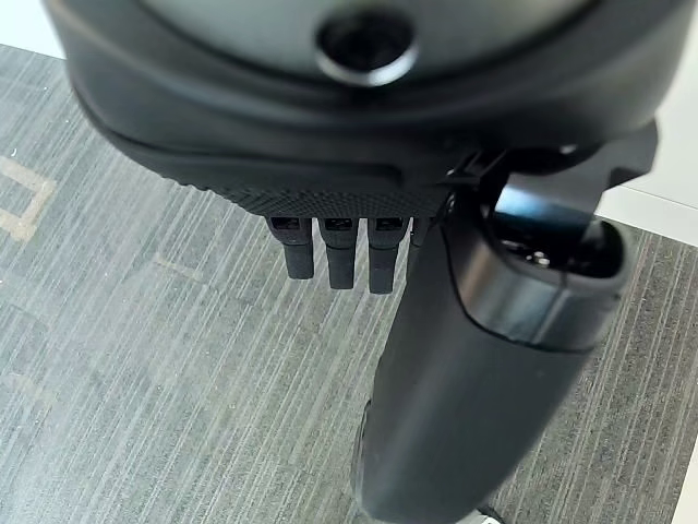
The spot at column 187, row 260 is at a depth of 672 millimetres.
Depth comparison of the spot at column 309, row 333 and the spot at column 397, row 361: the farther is the spot at column 309, row 333.
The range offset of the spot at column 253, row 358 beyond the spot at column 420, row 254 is 543 millimetres.
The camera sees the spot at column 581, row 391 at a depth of 545 millimetres.
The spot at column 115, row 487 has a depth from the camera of 606 millimetres.
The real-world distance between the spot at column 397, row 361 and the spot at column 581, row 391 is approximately 611 millimetres.
